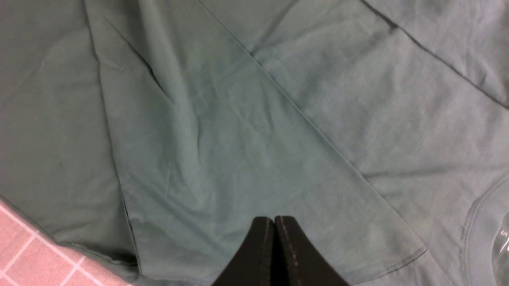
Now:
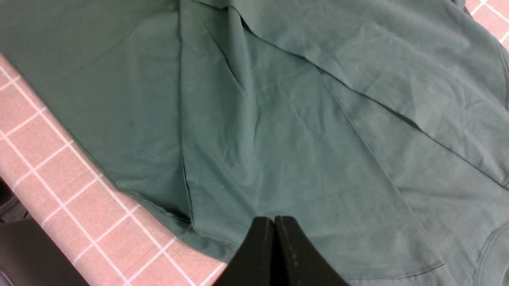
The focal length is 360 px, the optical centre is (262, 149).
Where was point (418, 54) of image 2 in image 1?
[365, 19]
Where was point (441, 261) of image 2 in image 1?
[422, 248]
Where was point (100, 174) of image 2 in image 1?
[36, 231]
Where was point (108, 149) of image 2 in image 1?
[39, 200]
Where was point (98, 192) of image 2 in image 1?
[38, 251]
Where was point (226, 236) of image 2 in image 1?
[183, 273]
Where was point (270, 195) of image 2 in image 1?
[226, 214]
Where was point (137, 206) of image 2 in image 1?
[83, 258]
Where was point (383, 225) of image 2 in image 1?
[354, 220]
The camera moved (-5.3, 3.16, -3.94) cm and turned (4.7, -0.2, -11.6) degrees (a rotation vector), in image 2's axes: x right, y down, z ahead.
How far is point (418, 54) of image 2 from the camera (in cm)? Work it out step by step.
Match in image 1: (365, 19)
Lens distortion: small
Corrected for the turn = (365, 19) rotated by (-4.7, 0.2, 11.6) degrees = (385, 74)
Parallax in x = 385 - 418 = -33 px
Pixels from centre = 385 - 262 = 123 px
Depth = (focal length * move right - pixels from centre * move ahead) / parallax = (360 * (-5.3) - 123 * (-3.94)) / (-33) = (-1908 - (-484.62)) / (-33) = -1423.38 / (-33) = 43.1 cm
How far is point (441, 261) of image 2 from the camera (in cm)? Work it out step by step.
Match in image 1: (422, 248)
Lens distortion: small
Corrected for the turn = (422, 248) rotated by (-4.7, 0.2, 11.6) degrees = (401, 312)
Parallax in y = 312 - 261 = 51 px
Pixels from centre = 312 - 149 = 163 px
Depth = (focal length * move down - pixels from centre * move ahead) / parallax = (360 * 3.16 - 163 * (-3.94)) / 51 = (1137.6 - (-642.22)) / 51 = 1779.82 / 51 = 34.9 cm
